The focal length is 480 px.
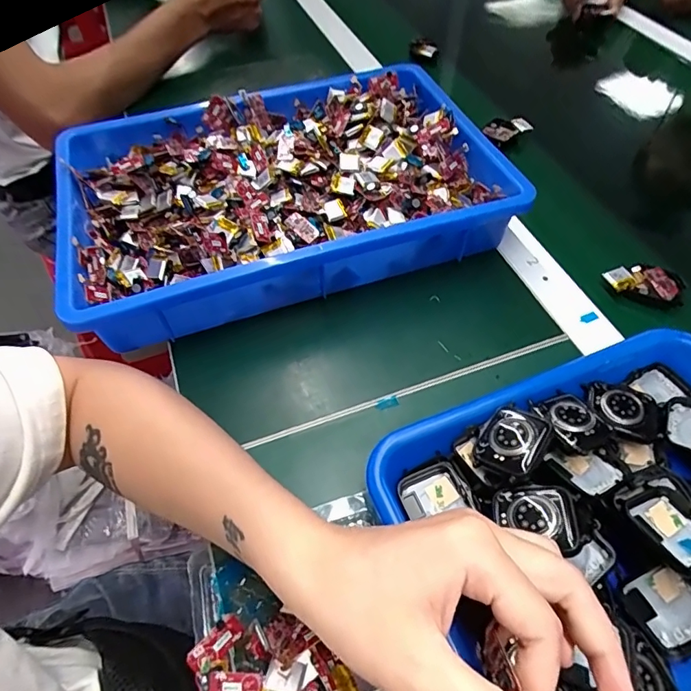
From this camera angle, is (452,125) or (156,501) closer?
(156,501)

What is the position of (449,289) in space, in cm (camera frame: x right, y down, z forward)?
(9.7, -5.2, 44.6)

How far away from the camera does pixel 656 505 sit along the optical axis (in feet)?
0.842

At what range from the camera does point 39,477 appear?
0.277m

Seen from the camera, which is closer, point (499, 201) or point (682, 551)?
point (682, 551)

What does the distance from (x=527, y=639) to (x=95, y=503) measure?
0.827 metres

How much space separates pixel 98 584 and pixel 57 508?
369 millimetres

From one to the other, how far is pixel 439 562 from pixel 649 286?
0.335m

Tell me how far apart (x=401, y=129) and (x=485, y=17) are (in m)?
1.023

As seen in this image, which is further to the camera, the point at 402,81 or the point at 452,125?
the point at 402,81

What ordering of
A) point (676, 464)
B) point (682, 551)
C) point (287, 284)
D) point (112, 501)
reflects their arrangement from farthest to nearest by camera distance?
point (112, 501) → point (287, 284) → point (676, 464) → point (682, 551)

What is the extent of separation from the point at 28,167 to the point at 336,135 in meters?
0.642

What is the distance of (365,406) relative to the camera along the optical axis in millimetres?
343

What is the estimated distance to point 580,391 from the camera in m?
0.310

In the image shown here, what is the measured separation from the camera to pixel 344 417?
1.115 feet

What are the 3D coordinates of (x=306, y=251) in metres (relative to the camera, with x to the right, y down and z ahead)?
(-0.028, -0.068, 0.344)

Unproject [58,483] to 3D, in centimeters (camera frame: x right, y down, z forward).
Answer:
(-44.8, 21.6, 75.0)

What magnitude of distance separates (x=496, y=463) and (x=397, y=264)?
190 mm

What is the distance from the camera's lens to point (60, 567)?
759 millimetres

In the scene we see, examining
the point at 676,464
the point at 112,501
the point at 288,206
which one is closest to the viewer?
the point at 676,464

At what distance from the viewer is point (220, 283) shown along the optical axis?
33.4 centimetres

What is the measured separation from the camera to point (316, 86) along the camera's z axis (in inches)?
19.71

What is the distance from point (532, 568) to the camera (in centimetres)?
19.5
